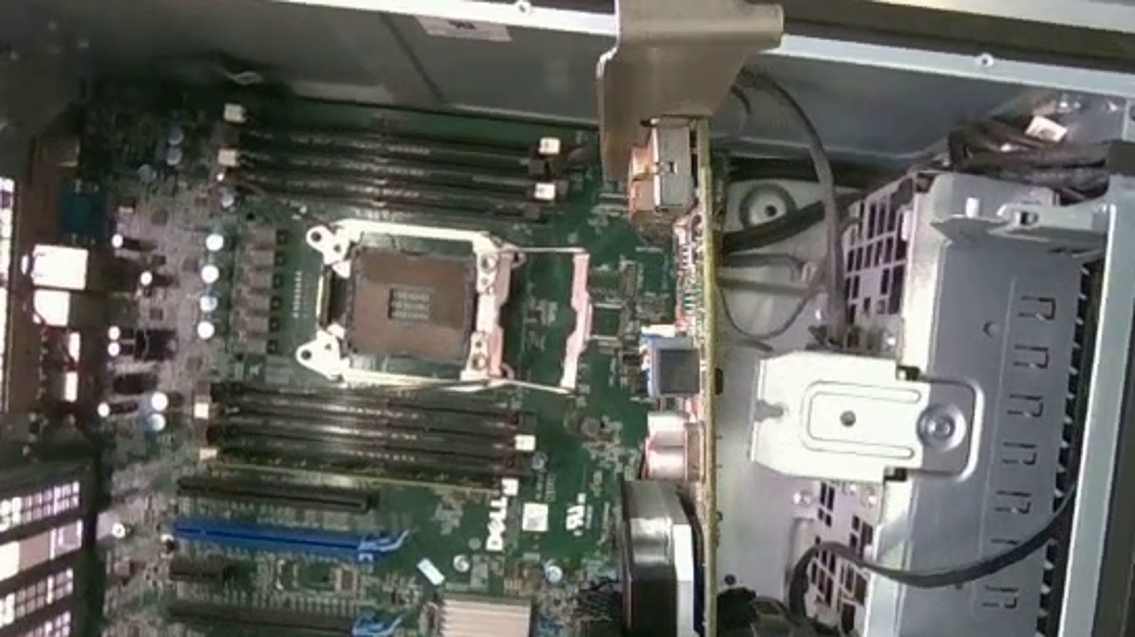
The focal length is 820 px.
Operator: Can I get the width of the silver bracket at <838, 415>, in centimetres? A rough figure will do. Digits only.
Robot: 5
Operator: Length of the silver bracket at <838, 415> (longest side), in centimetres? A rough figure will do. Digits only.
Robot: 8
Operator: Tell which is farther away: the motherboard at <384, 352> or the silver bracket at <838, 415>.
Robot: motherboard
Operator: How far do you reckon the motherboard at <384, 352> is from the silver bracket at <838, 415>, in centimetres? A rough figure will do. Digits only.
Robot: 21
